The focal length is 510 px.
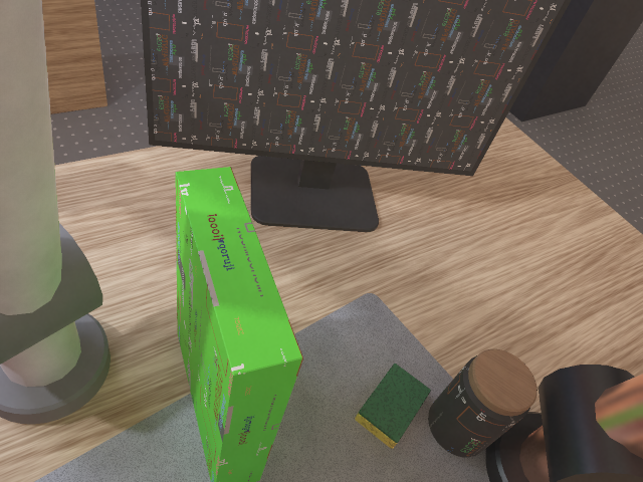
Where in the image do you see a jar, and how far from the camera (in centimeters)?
(482, 403), 55.5 centimeters

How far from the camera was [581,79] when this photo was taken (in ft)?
8.400

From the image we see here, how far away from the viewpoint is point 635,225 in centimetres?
218.2

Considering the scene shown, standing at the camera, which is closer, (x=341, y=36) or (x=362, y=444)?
(x=362, y=444)

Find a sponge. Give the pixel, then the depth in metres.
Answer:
(393, 406), 0.641 metres

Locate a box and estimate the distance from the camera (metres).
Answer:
(230, 326), 0.373 metres

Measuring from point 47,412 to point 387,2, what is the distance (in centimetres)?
62.9

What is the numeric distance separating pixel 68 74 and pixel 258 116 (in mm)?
1391

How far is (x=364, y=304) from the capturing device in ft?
2.522

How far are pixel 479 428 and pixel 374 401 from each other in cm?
12.9

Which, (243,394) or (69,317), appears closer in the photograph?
(243,394)

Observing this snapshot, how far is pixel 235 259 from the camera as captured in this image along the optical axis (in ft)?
1.362

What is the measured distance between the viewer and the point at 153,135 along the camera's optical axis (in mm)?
777

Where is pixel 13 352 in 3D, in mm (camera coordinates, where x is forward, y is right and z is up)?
(472, -284, -103)

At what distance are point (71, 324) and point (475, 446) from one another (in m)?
0.480

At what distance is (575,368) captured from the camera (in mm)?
563

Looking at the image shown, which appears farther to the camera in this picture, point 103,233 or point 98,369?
point 103,233

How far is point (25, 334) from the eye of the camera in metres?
0.466

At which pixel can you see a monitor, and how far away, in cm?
(338, 90), 74.9 cm

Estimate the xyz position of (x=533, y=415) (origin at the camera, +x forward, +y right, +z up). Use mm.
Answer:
(662, 275, -225)

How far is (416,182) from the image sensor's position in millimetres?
990
